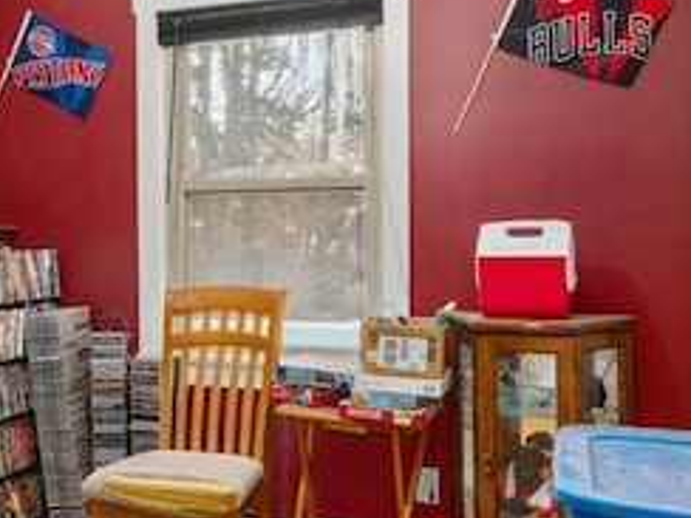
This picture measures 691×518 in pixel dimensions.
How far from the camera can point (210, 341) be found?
121 inches

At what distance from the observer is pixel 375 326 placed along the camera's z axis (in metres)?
2.95

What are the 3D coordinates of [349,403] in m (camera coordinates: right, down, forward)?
(0.00, 0.48, 2.86)

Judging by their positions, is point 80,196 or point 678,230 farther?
point 80,196

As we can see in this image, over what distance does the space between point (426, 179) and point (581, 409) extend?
1.01 meters

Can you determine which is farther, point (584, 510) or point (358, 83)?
point (358, 83)

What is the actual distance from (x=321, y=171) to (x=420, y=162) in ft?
1.33

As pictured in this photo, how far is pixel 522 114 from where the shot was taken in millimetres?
3115

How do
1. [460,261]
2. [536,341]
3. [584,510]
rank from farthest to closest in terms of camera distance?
[460,261]
[536,341]
[584,510]

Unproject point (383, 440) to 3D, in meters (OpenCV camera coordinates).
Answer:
(0.13, 0.69, 3.26)

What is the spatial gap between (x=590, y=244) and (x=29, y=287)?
217cm

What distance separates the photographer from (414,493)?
296 centimetres

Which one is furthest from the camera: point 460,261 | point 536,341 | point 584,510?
point 460,261

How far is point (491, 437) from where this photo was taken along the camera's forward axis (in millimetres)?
2752

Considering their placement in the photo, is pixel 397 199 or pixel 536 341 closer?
pixel 536 341

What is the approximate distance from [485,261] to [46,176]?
6.57ft

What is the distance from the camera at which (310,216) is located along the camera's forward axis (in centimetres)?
340

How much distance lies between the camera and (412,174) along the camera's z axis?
3.23m

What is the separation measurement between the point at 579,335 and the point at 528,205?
609 mm

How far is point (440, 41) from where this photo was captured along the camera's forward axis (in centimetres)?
319

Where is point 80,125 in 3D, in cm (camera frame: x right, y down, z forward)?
(-116, -58, 359)

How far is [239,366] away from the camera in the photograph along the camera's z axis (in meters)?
3.09

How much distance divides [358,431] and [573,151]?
4.08ft
